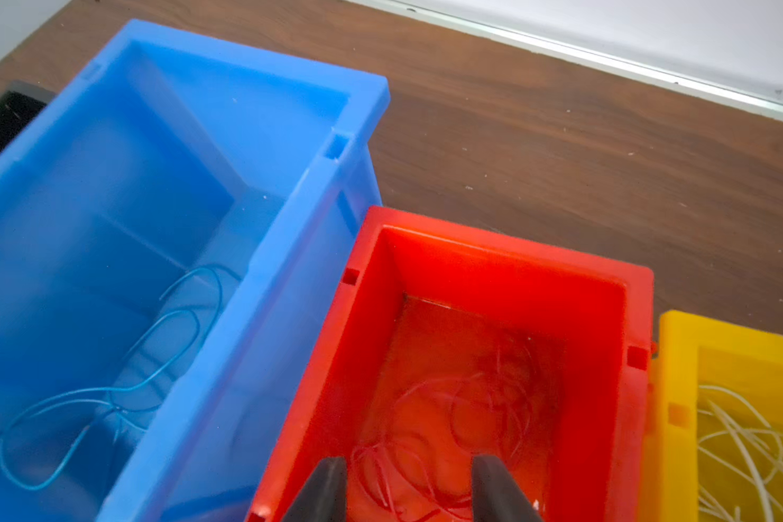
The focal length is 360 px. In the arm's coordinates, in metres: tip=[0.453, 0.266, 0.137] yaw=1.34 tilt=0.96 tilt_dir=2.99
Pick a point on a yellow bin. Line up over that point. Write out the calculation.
Yellow bin: pixel (776, 382)
Spot straight below the gripper: (414, 479)
Error right in the image ≈ 0.144 m
Error up in the image ≈ 0.033 m
Image right, in the arm's axes = (cos(yaw), sin(yaw)) = (cos(1.34), sin(1.34)) = (0.229, 0.973)
Image up, in the arm's axes = (-sin(yaw), cos(yaw)) = (-0.973, 0.229)
Move = error right × image right + error up × image up = 0.144 × (0.229, 0.973) + 0.033 × (-0.973, 0.229) = (0.001, 0.148) m
New position = tip + move = (0.453, 0.266) + (0.001, 0.148) = (0.454, 0.414) m
Distance to move = √(0.001² + 0.148²) = 0.148 m
Already lined up (within 0.02 m)? 0.148 ≥ 0.02, so no
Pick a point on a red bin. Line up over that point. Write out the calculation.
Red bin: pixel (484, 345)
Spot straight below the gripper: (414, 479)
Error right in the image ≈ 0.043 m
Error up in the image ≈ 0.067 m
Image right, in the arm's axes = (cos(yaw), sin(yaw)) = (cos(1.34), sin(1.34)) = (0.229, 0.973)
Image up, in the arm's axes = (-sin(yaw), cos(yaw)) = (-0.973, 0.229)
Move = error right × image right + error up × image up = 0.043 × (0.229, 0.973) + 0.067 × (-0.973, 0.229) = (-0.055, 0.057) m
New position = tip + move = (0.453, 0.266) + (-0.055, 0.057) = (0.398, 0.323) m
Distance to move = √((-0.055)² + 0.057²) = 0.079 m
Already lined up (within 0.02 m)? 0.079 ≥ 0.02, so no
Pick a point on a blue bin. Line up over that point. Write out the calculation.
Blue bin: pixel (192, 166)
Spot straight below the gripper: (414, 479)
Error right in the image ≈ -0.142 m
Error up in the image ≈ 0.169 m
Image right, in the arm's axes = (cos(yaw), sin(yaw)) = (cos(1.34), sin(1.34)) = (0.229, 0.973)
Image up, in the arm's axes = (-sin(yaw), cos(yaw)) = (-0.973, 0.229)
Move = error right × image right + error up × image up = -0.142 × (0.229, 0.973) + 0.169 × (-0.973, 0.229) = (-0.197, -0.099) m
New position = tip + move = (0.453, 0.266) + (-0.197, -0.099) = (0.256, 0.167) m
Distance to move = √((-0.197)² + (-0.099)²) = 0.220 m
Already lined up (within 0.02 m)? 0.220 ≥ 0.02, so no
